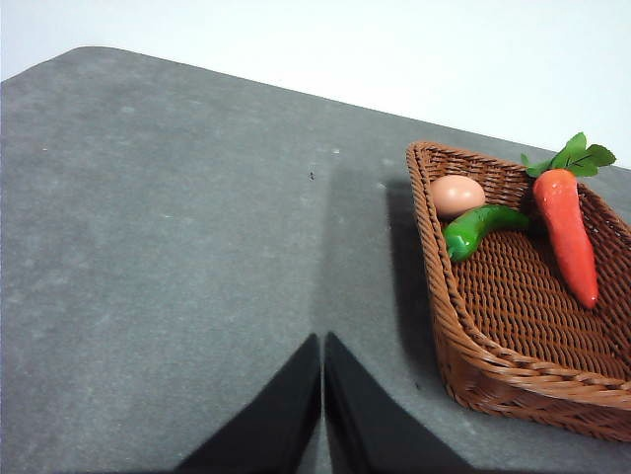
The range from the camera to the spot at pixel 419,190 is 35.8 cm.
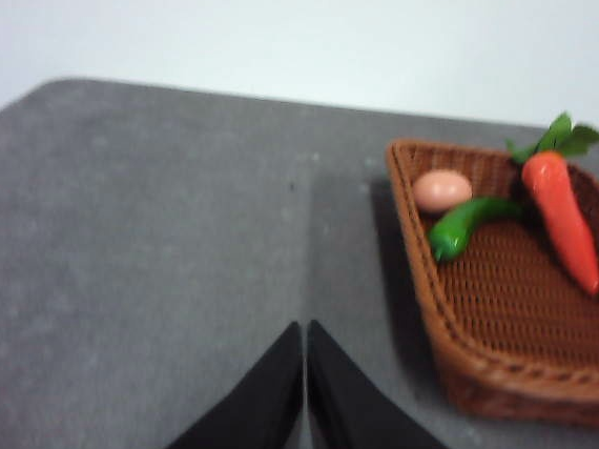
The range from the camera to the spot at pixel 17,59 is 67.7 cm.
